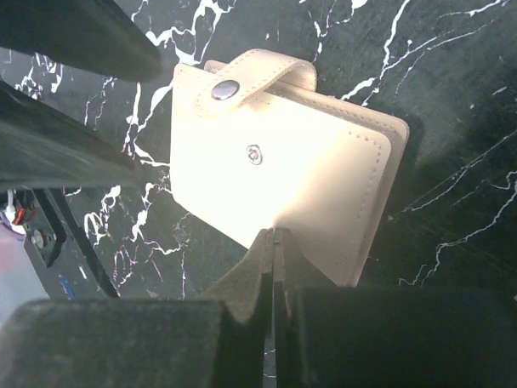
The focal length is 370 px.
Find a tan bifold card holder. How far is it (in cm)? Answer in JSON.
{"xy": [287, 154], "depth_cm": 13.7}
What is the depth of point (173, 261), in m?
0.239
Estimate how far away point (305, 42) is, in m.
0.145
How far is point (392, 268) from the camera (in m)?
0.144
